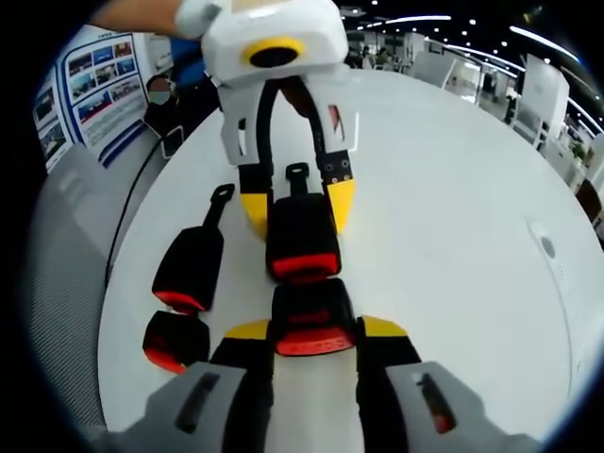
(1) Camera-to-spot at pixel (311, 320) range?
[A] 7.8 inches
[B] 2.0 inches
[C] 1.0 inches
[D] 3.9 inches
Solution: [D] 3.9 inches
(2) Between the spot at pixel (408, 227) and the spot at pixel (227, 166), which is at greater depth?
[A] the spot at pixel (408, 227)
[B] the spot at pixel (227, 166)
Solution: [B] the spot at pixel (227, 166)
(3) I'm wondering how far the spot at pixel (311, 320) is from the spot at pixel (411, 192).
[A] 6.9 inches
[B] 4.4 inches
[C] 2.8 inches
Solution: [A] 6.9 inches
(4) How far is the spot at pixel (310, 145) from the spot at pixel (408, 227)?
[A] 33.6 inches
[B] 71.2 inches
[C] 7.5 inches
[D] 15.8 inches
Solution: [C] 7.5 inches
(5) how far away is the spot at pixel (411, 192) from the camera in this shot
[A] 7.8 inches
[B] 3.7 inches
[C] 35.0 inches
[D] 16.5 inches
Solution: [A] 7.8 inches
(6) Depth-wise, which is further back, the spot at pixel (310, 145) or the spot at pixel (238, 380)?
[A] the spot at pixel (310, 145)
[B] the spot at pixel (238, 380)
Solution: [A] the spot at pixel (310, 145)
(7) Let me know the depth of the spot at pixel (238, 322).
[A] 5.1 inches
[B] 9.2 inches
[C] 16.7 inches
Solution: [A] 5.1 inches
